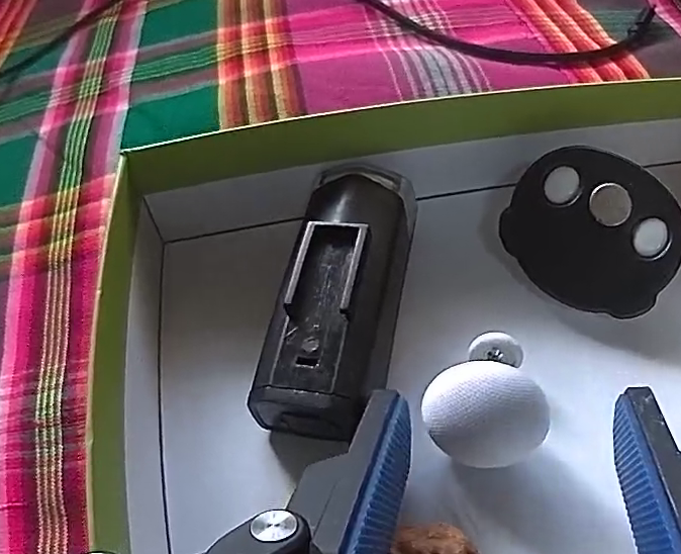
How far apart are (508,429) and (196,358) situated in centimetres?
7.8

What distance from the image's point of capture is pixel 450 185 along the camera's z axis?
16.9cm

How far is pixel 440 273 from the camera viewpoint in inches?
6.31

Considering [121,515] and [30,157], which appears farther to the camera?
[30,157]

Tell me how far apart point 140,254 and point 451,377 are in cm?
8.5

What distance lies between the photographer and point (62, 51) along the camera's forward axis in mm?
255

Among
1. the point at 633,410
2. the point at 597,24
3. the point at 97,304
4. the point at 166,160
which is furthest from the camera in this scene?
the point at 597,24

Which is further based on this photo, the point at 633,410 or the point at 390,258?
the point at 390,258

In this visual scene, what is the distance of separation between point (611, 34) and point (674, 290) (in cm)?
13.5

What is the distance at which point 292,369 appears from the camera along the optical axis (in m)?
0.127

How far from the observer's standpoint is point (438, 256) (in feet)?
0.535

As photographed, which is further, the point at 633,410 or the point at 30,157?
the point at 30,157

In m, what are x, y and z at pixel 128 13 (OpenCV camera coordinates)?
(-0.108, -0.121, 0.270)

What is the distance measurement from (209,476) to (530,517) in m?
0.071

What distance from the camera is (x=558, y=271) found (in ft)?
0.473

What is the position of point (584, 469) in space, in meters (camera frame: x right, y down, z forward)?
(0.052, 0.043, 0.125)

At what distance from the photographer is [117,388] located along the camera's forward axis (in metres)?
0.123

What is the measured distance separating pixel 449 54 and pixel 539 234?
0.103 m

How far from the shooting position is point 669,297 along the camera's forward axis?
5.82 inches

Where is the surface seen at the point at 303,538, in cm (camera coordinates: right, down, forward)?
(-0.7, 3.6, 8.1)

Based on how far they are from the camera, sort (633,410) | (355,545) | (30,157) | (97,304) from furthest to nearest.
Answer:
(30,157), (97,304), (633,410), (355,545)

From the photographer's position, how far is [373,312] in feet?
0.435

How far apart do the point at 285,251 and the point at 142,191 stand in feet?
0.138
